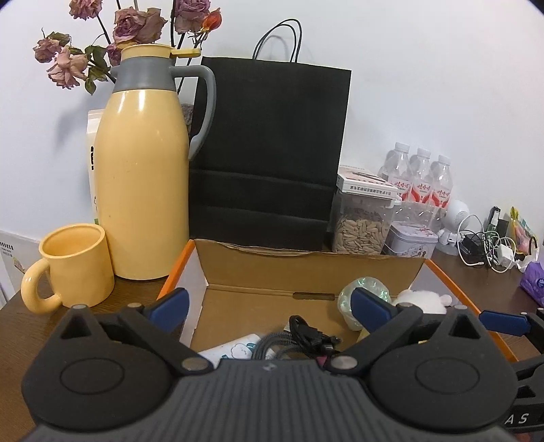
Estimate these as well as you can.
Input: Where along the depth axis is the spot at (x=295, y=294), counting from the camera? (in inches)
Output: 13.1 in
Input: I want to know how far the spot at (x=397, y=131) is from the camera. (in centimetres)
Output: 48.8 cm
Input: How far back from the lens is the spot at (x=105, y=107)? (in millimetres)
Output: 250 mm
